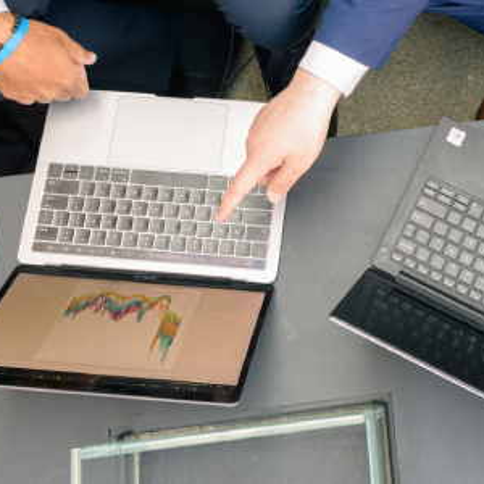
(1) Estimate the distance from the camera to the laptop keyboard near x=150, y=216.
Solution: around 784 millimetres
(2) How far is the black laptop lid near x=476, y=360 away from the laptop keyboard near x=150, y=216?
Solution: around 402 millimetres
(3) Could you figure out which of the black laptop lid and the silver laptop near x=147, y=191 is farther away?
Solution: the silver laptop
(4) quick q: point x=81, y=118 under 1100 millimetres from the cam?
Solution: yes
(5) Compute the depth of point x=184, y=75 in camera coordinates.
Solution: around 1275 millimetres
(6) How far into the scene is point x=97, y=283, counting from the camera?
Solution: around 742 millimetres
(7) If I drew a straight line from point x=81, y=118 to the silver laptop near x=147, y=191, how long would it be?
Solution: around 137 millimetres
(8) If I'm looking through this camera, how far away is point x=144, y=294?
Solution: around 721 millimetres
